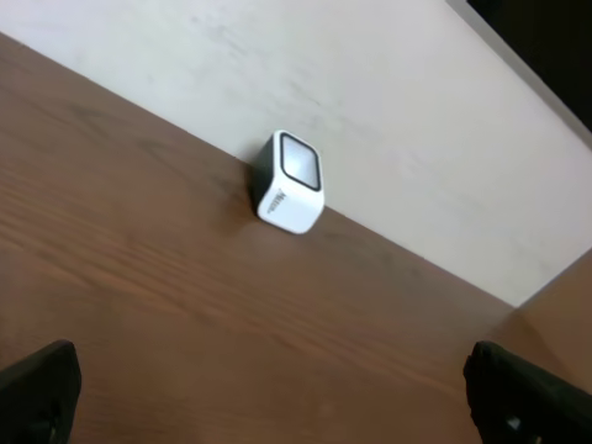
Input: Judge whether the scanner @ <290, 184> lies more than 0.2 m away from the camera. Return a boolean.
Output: true
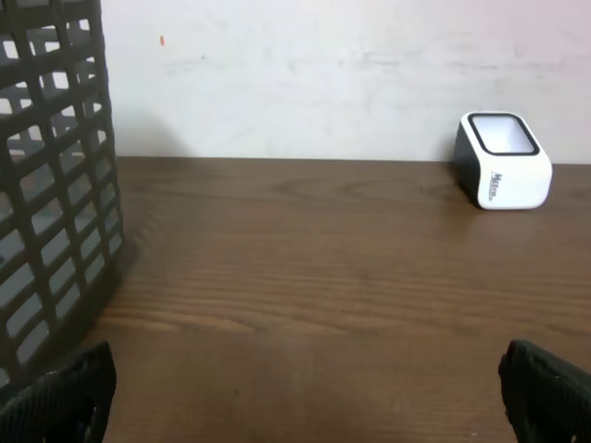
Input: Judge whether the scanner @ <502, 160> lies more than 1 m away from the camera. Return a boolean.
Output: false
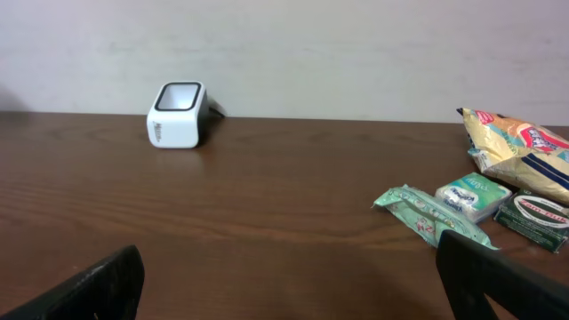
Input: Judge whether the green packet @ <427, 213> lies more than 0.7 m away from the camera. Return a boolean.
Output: false
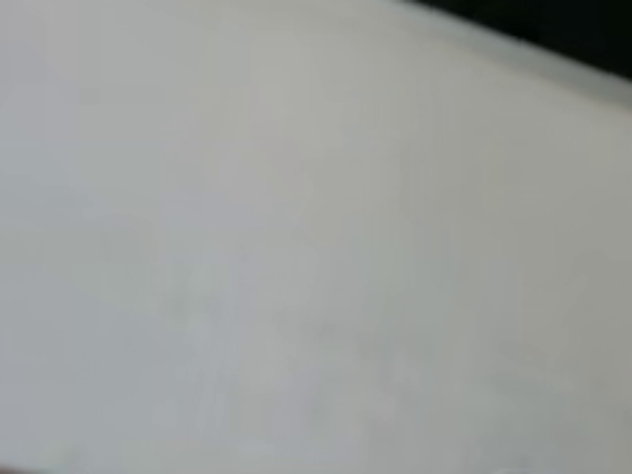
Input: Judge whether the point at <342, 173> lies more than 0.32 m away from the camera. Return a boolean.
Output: true
